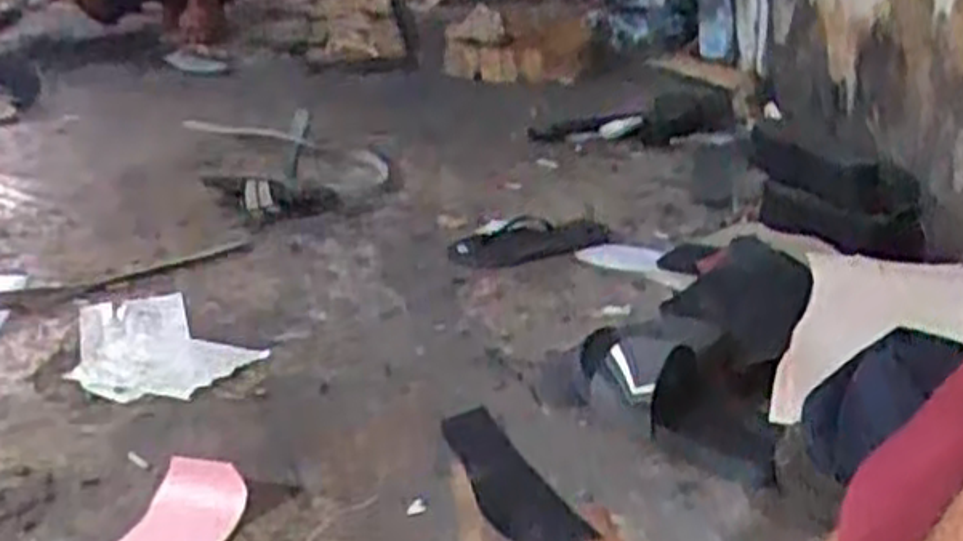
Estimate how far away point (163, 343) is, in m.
1.302
